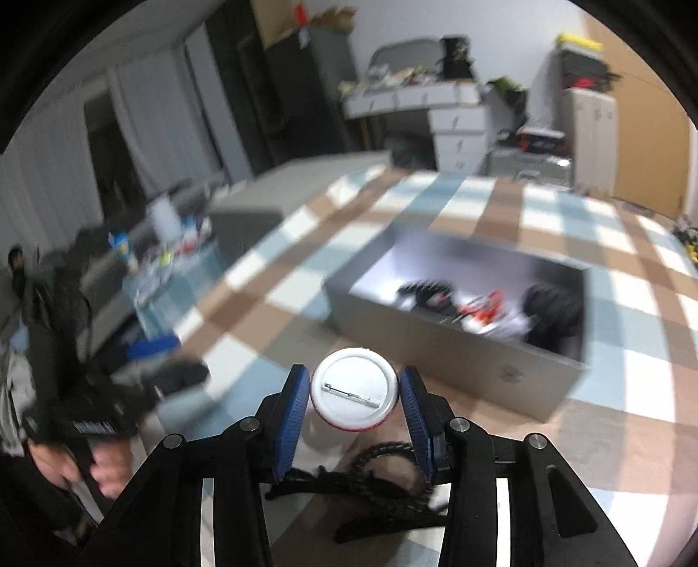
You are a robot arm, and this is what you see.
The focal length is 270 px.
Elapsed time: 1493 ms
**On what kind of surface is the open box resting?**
The open box is resting on a surface covered with a checked cloth in brown, blue and white.

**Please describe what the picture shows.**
A gripper holds a round white badge with a pin on its back above a checked cloth, with an open grey box of assorted items behind it and a cluttered room in the background.

**Compute the depth of the white badge near (354, 389) in camera coordinates. I need it in centimetres.**
11.9 centimetres.

**If I drew a straight line from the grey box near (458, 349) to the point at (254, 471), how long would it be in centimetres?**
12.4 centimetres.

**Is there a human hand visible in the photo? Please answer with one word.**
Yes

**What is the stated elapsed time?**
The stated elapsed time is 1493 ms.

